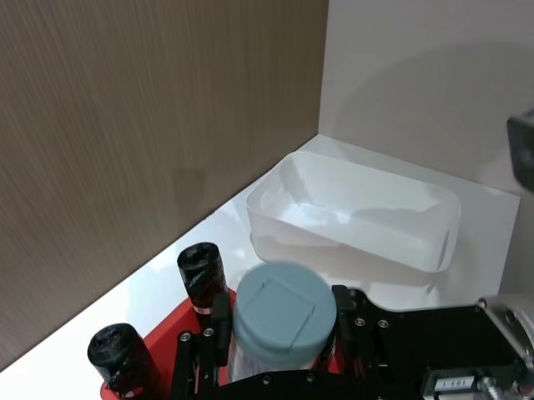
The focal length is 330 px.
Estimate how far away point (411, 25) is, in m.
0.656
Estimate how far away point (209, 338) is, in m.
0.159
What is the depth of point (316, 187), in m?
0.652
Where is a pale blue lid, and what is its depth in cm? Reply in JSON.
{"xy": [284, 310], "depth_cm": 16.6}
